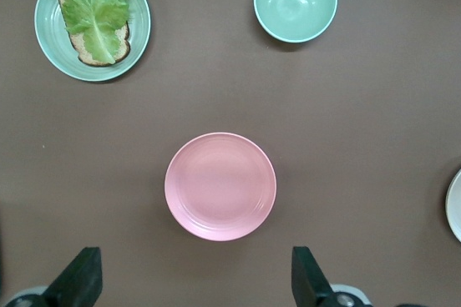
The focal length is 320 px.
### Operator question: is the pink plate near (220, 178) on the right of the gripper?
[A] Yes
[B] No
A

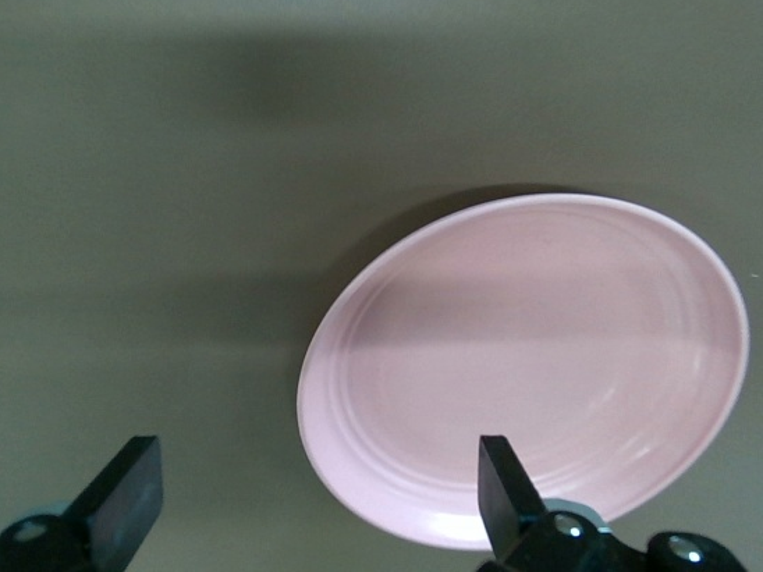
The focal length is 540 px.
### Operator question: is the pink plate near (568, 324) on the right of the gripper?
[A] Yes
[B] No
A

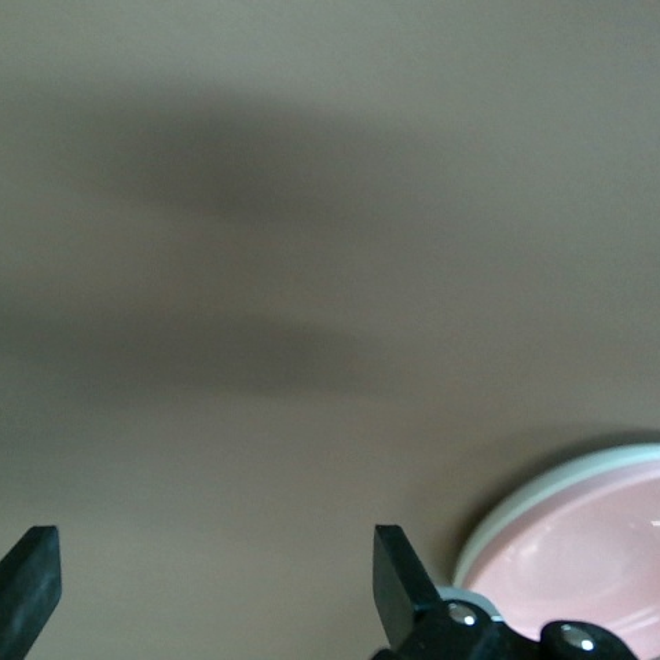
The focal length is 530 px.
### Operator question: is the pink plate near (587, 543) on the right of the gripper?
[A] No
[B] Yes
B

